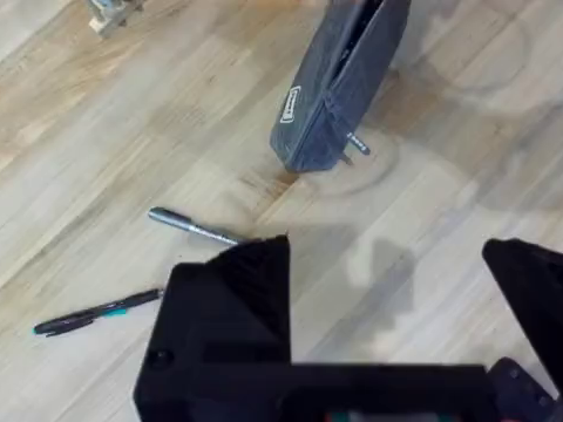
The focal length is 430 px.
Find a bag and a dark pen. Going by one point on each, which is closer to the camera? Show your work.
Bag: pixel (360, 29), depth ≈ 38.5 cm
Dark pen: pixel (76, 320), depth ≈ 43.2 cm
Compare the depths: 38.5 < 43.2
Closer: bag
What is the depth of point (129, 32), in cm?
47.4
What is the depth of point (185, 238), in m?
0.453
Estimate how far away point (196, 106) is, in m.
0.468
